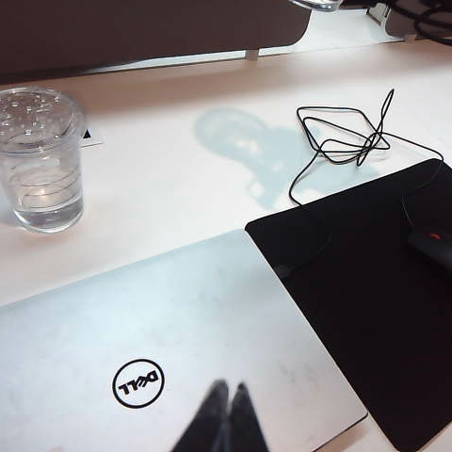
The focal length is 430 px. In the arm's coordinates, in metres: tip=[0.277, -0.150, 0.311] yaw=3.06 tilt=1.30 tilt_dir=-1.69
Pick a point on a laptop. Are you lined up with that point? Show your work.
Laptop: pixel (104, 362)
Spot straight below the gripper: below the picture
Error right in the picture ≈ -0.093 m
Error up in the picture ≈ 0.132 m
Picture right, in the arm's axes = (cos(yaw), sin(yaw)) = (cos(3.06), sin(3.06)) = (-0.997, 0.082)
Picture up, in the arm's axes = (-sin(yaw), cos(yaw)) = (-0.082, -0.997)
Move = error right * picture right + error up * picture up = -0.093 * (-0.997, 0.082) + 0.132 * (-0.082, -0.997) = (0.082, -0.139) m
New position = tip + move = (0.277, -0.150) + (0.082, -0.139) = (0.359, -0.289) m
Length of the move = sqrt(0.082^2 + (-0.139)^2) = 0.161 m
Lined up (within 0.02 m)? 0.161 >= 0.02, so no
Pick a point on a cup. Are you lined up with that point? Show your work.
Cup: pixel (29, 129)
Spot straight below the gripper: below the picture
Error right in the picture ≈ -0.186 m
Error up in the picture ≈ 0.281 m
Picture right, in the arm's axes = (cos(yaw), sin(yaw)) = (cos(3.06), sin(3.06)) = (-0.997, 0.082)
Picture up, in the arm's axes = (-sin(yaw), cos(yaw)) = (-0.082, -0.997)
Move = error right * picture right + error up * picture up = -0.186 * (-0.997, 0.082) + 0.281 * (-0.082, -0.997) = (0.162, -0.295) m
New position = tip + move = (0.277, -0.150) + (0.162, -0.295) = (0.439, -0.445) m
Length of the move = sqrt(0.162^2 + (-0.295)^2) = 0.337 m
Lined up (within 0.02 m)? 0.337 >= 0.02, so no
